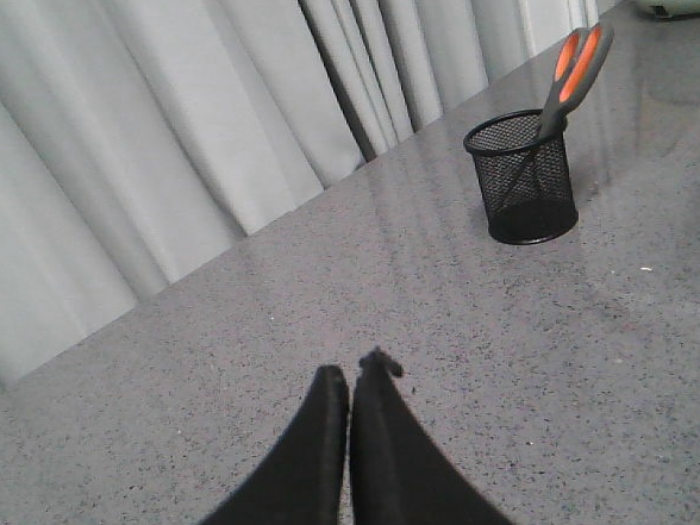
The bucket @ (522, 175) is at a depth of 0.507m.
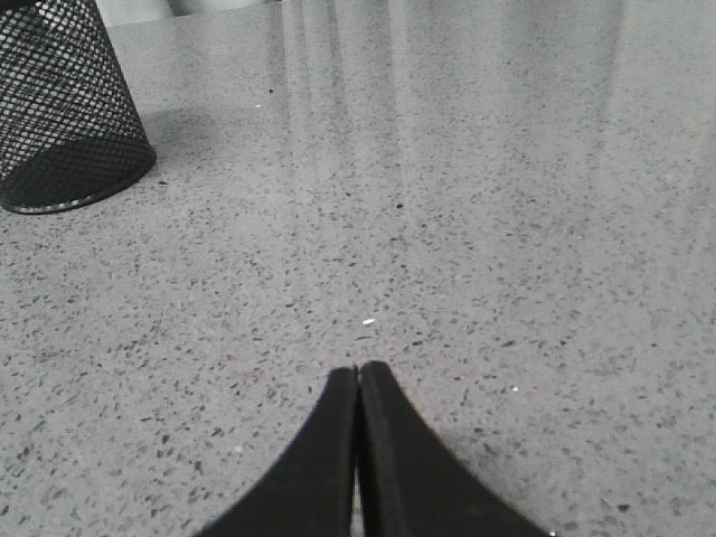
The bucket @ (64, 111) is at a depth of 0.264m.
